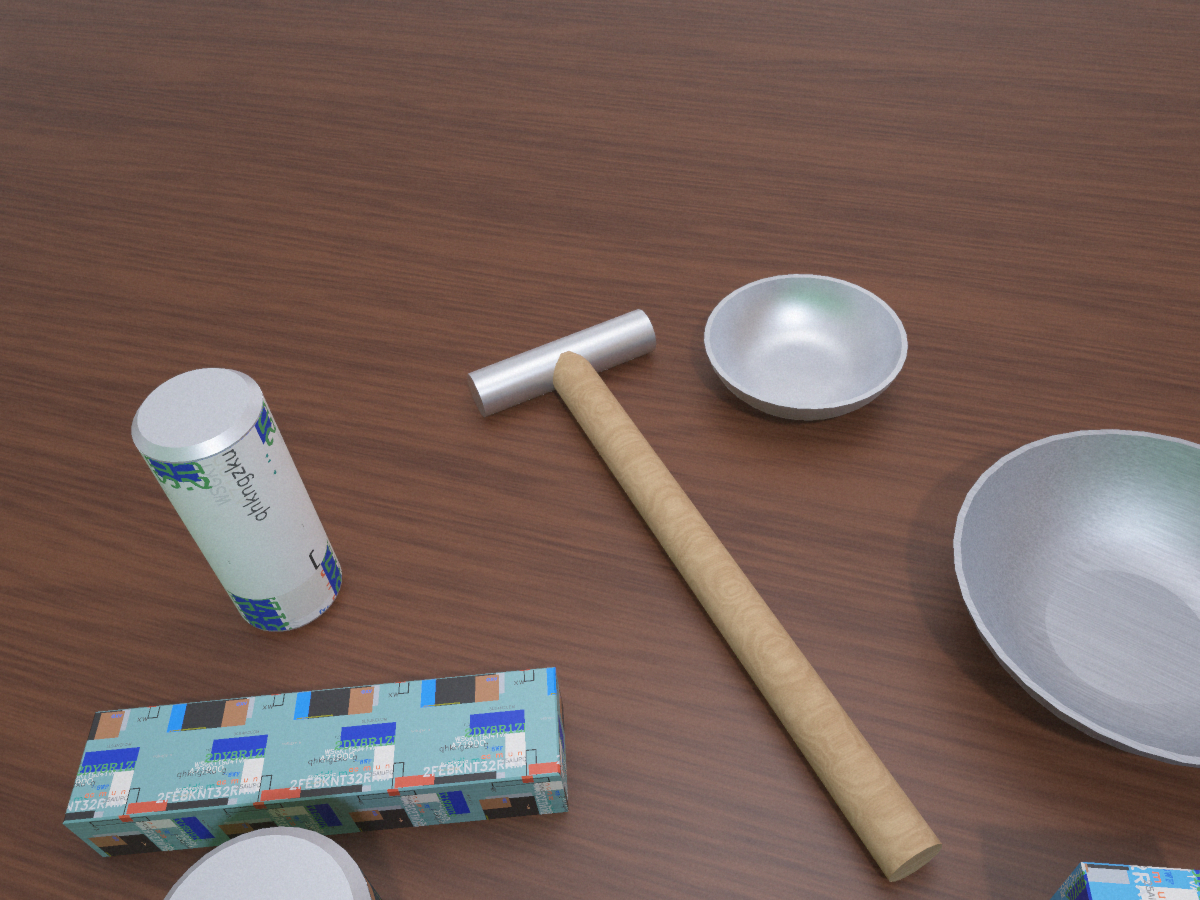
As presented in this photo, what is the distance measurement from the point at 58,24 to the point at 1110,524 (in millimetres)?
1025

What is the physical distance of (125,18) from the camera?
973mm

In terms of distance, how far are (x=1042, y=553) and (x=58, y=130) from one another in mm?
820

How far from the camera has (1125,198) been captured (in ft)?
2.210

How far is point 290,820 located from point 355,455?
0.217 m

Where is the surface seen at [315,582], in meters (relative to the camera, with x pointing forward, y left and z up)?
(0.475, 0.136, -0.063)

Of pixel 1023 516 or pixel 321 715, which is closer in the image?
pixel 321 715

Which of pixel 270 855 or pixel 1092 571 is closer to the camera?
pixel 270 855

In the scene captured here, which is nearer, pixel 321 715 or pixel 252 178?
pixel 321 715

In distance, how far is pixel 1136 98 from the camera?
0.755m

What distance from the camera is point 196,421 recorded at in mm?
399

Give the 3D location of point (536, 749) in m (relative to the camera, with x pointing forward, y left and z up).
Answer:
(0.399, 0.025, -0.120)

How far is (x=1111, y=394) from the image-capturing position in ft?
1.824

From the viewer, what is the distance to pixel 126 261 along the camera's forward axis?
70.4cm

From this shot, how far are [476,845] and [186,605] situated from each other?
201 millimetres

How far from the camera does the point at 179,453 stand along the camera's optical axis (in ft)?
1.281

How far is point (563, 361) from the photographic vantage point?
0.568 metres
